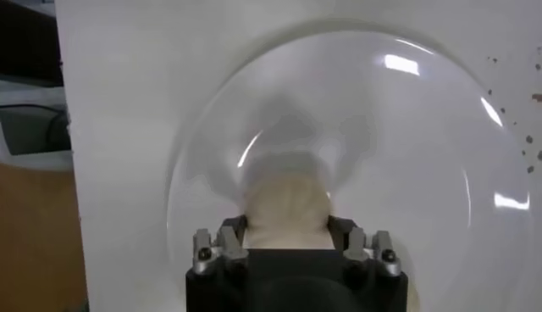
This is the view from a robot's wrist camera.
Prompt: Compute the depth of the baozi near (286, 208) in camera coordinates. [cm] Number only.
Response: 22.5

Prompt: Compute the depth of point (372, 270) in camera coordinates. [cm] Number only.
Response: 15.0

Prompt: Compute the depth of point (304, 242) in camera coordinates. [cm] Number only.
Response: 22.3

